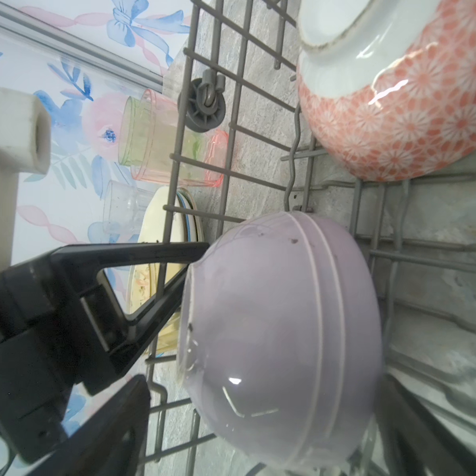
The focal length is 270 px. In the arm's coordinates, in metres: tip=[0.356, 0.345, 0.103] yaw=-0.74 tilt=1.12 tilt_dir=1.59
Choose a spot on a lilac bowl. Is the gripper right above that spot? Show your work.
Lilac bowl: at (283, 329)
Spot straight below the gripper: (257, 390)
Error right in the picture ≈ 0.012 m
Error up in the picture ≈ 0.020 m
Picture right, in the arm's axes = (cos(yaw), sin(yaw)) = (cos(-0.74), sin(-0.74)) = (0.738, -0.674)
Picture up, in the arm's axes = (-sin(yaw), cos(yaw)) = (0.674, 0.738)
Move = error right × picture right + error up × picture up = 0.012 × (0.738, -0.674) + 0.020 × (0.674, 0.738) = (0.022, 0.007) m
Goal = tip + move = (0.356, 0.345) + (0.022, 0.007) = (0.378, 0.352) m
Length of the move = √(0.022² + 0.007²) = 0.023 m
Lined up (within 0.02 m)? 0.023 ≥ 0.02, so no
